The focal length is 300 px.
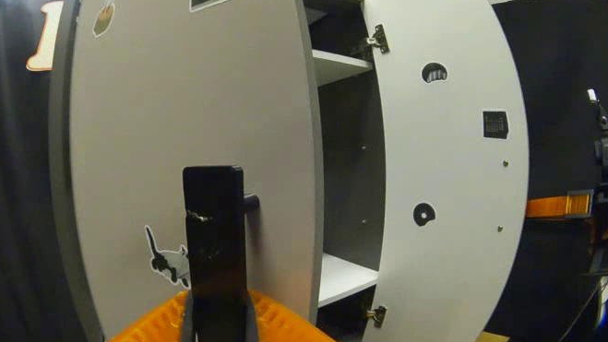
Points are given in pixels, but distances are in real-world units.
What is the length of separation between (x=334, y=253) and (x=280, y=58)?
1.694ft

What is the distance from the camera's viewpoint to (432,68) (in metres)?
0.354

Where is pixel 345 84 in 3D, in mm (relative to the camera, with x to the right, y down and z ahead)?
(85, -180, 531)

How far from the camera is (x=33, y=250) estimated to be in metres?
0.395

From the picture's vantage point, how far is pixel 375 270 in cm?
48.0

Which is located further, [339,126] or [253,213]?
[339,126]

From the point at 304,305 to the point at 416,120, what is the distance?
0.345 meters

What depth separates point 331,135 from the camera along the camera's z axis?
22.60 inches

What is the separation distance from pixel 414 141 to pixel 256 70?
1.079 feet

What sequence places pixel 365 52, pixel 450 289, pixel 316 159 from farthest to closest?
pixel 365 52 → pixel 450 289 → pixel 316 159

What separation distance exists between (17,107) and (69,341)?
63.5 centimetres

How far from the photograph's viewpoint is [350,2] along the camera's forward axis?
1.359 feet

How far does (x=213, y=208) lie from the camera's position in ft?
0.385

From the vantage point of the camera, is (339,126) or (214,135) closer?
(214,135)

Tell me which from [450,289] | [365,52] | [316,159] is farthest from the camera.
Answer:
[365,52]

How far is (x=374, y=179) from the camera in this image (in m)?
0.501

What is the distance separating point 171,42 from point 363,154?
418 millimetres

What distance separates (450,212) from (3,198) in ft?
2.560

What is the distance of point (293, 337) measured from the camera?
9.8 cm

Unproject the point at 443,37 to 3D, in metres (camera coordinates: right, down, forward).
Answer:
(0.201, -0.191, 0.326)

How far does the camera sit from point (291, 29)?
12.5 centimetres

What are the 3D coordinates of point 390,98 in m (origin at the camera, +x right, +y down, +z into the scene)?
(0.139, -0.122, 0.431)
